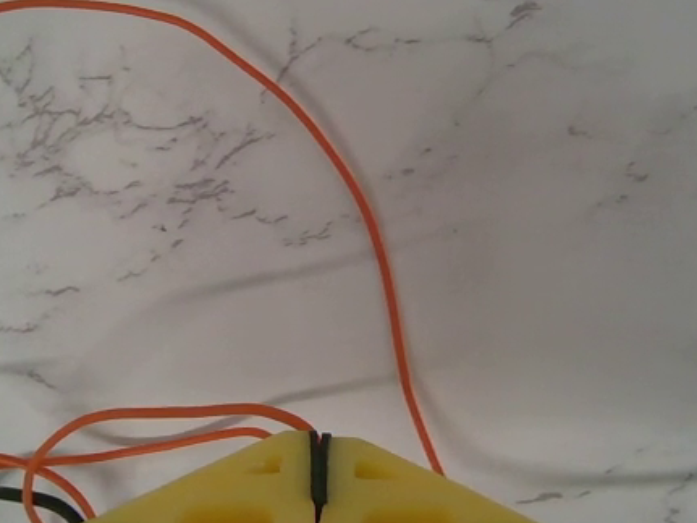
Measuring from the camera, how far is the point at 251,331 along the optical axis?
0.14 metres

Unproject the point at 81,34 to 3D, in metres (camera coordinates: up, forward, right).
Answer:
(0.053, 0.144, -0.063)

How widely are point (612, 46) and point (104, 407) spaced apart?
135 millimetres

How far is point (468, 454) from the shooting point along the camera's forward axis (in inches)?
5.32

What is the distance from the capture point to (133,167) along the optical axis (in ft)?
0.47

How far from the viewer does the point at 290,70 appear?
138mm

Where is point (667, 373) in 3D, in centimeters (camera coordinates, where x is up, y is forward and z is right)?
(-2.2, 13.0, 6.3)

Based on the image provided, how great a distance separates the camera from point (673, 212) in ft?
0.42

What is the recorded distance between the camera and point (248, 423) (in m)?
0.14

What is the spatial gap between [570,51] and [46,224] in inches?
4.82

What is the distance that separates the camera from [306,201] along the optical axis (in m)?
0.14

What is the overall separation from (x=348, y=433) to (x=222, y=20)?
95 millimetres

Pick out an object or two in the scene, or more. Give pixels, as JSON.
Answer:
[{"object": "orange cable", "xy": [369, 221]}]

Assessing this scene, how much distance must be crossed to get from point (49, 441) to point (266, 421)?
5.3cm

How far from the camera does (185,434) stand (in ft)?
0.47
